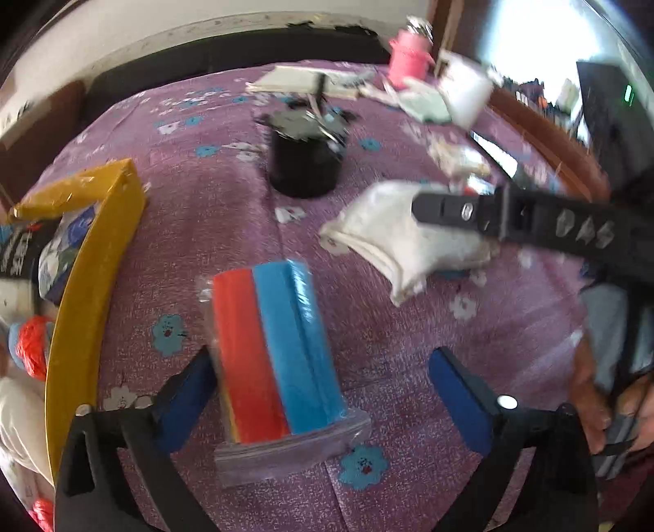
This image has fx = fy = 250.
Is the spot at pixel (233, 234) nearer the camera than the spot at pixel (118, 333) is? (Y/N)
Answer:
N
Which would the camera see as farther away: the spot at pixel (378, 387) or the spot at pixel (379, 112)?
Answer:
spot at pixel (379, 112)
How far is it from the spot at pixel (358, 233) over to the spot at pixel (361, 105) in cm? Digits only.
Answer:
28.4
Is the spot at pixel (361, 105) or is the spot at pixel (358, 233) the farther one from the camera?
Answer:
spot at pixel (361, 105)
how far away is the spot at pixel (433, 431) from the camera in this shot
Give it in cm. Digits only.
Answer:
10.0
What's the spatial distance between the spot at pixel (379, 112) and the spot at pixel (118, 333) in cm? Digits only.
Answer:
39.0
